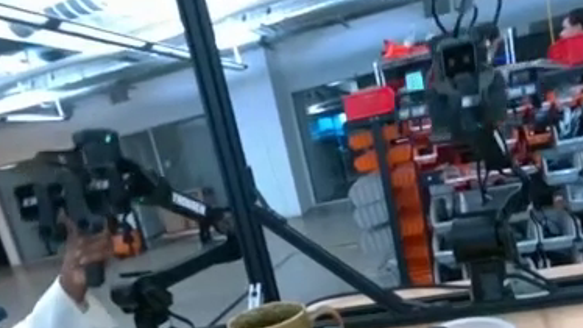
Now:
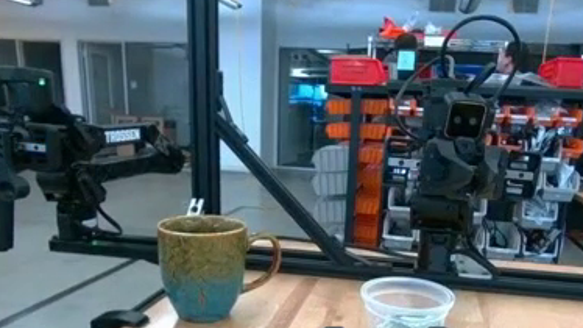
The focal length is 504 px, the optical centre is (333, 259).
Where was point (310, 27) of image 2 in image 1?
[316, 65]
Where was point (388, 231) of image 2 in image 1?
[439, 248]
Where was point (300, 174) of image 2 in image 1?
[340, 207]
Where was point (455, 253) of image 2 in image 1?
[507, 278]
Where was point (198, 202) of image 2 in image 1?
[256, 286]
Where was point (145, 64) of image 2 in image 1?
[173, 142]
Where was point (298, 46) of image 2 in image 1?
[308, 86]
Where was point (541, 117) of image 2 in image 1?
[563, 99]
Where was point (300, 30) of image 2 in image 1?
[306, 71]
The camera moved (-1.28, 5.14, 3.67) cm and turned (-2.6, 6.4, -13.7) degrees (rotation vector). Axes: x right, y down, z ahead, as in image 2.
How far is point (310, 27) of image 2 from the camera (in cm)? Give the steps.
In image 1: (316, 65)
Lens distortion: small
Corrected for the turn = (316, 65) rotated by (2.6, -6.4, 13.7) degrees = (309, 32)
Parallax in y = 32 − 27 = 5 px, too small to triangulate
Estimated depth ≈ 493.6 cm
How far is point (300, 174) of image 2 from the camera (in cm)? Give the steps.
In image 1: (340, 207)
Lens distortion: small
Corrected for the turn = (340, 207) rotated by (2.6, -6.4, 13.7) degrees = (299, 180)
Parallax in y = 180 − 174 = 6 px, too small to triangulate
Estimated depth ≈ 527.1 cm
